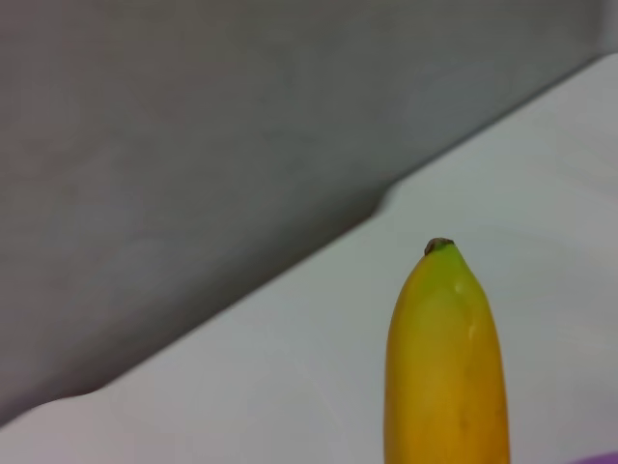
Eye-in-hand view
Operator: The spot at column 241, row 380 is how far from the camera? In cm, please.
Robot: 48.8 cm.
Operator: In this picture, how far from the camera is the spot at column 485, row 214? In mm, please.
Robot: Approximately 558 mm.
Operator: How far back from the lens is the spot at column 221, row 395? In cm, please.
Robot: That's 47.9 cm.
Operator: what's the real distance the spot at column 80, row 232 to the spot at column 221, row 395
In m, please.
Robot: I'd say 0.171 m.
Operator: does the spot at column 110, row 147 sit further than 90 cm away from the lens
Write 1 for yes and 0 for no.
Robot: 0
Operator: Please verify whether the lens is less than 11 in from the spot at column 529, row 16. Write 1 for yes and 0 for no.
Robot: 0
